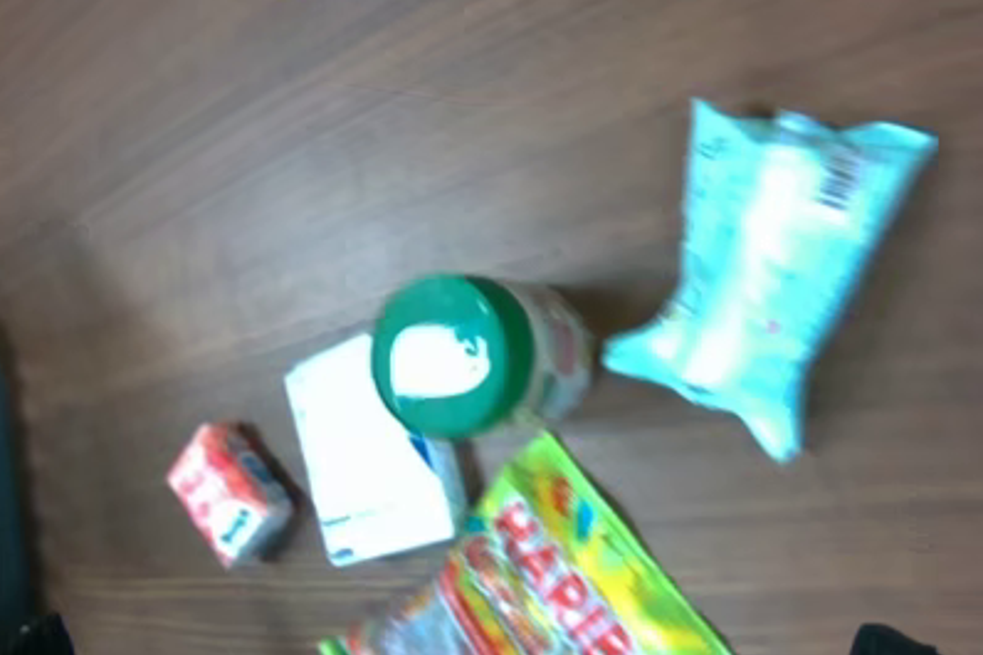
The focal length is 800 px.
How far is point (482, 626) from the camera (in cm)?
37.3
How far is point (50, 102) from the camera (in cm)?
61.7
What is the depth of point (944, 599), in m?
0.296
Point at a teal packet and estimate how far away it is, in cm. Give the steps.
Position in the image: (796, 184)
Edge pixels: (691, 400), (815, 122)
Span in the image = sqrt((815 - 691)**2 + (400 - 122)**2) = 304 px
Physical span ~ 11.6 cm
Depth = focal length * physical span / span in the image = 800 * 11.6 / 304 = 30.5 cm
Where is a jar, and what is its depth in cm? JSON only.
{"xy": [477, 342], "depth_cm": 30.4}
